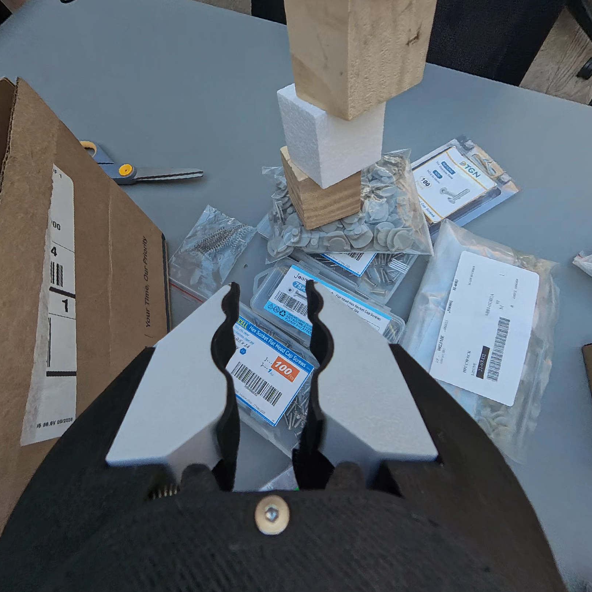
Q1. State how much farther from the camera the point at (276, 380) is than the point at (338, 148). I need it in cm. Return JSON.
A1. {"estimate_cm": 5.7}

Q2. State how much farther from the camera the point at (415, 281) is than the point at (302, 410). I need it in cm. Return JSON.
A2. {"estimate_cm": 4.6}

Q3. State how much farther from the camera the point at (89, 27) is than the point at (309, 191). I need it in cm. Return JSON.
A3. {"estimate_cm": 23.5}

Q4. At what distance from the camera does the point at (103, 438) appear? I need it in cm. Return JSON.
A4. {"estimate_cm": 6.2}

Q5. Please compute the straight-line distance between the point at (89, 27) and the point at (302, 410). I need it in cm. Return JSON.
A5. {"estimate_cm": 65.9}

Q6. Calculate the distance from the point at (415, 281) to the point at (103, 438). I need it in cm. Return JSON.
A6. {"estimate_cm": 28.1}

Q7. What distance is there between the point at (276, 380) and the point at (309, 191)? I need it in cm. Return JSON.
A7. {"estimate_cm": 15.7}

